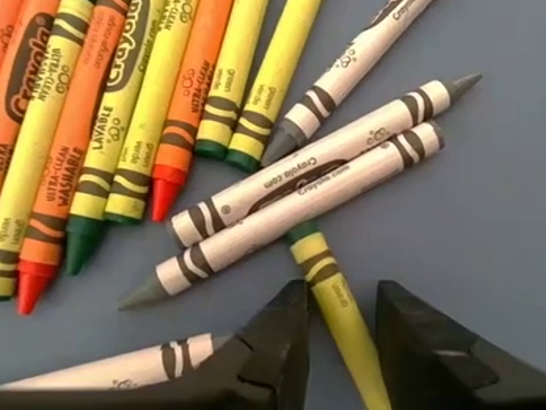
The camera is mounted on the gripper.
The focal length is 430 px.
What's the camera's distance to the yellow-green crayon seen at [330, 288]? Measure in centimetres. about 10.5 centimeters
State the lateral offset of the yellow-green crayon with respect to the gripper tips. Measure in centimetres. 0.5 centimeters left
